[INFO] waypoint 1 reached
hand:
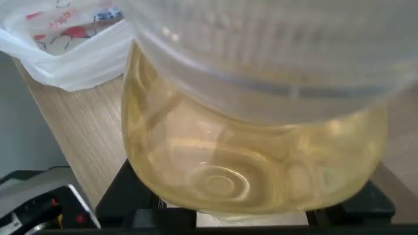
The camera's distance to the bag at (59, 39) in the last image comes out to 0.431 m.
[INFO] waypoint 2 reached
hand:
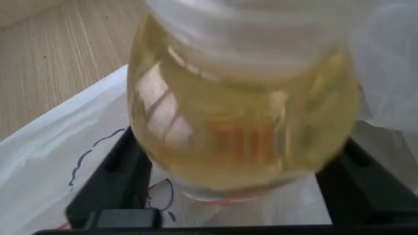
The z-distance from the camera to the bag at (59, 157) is 0.223 m.
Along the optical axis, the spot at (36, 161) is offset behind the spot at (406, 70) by 0.075 m.
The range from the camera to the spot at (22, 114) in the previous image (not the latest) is 1.060 m.
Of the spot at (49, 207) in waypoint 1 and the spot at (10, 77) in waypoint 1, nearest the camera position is the spot at (49, 207) in waypoint 1.
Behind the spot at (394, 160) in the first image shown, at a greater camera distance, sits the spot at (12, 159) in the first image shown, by 0.525 m.
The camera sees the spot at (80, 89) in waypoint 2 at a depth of 0.271 m.
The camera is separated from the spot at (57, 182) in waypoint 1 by 0.893 m.
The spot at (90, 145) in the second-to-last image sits 0.360 m from the camera.
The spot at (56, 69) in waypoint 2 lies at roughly 0.297 m from the camera.
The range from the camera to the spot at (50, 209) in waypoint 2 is 0.197 m.
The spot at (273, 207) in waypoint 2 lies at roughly 0.169 m from the camera.
